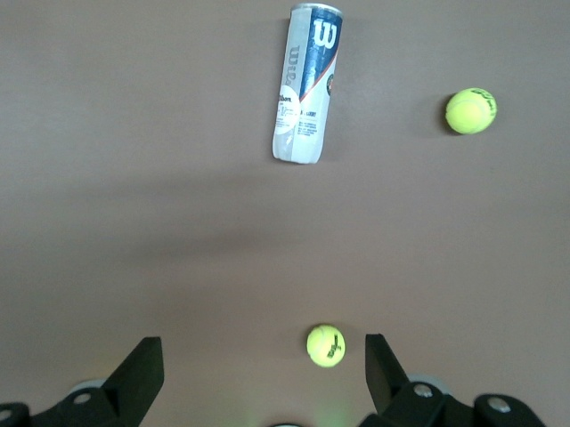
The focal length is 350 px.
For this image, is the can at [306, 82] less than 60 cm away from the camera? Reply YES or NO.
YES

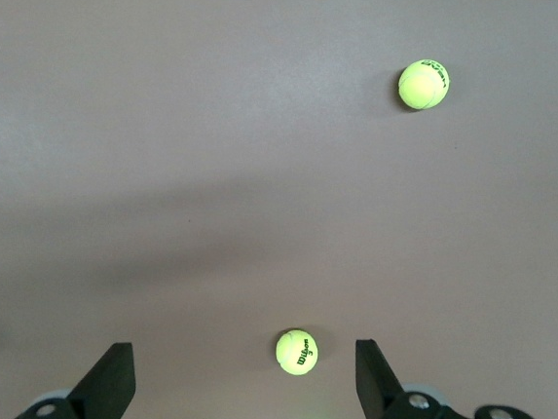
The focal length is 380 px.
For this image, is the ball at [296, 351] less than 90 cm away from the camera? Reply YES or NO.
YES

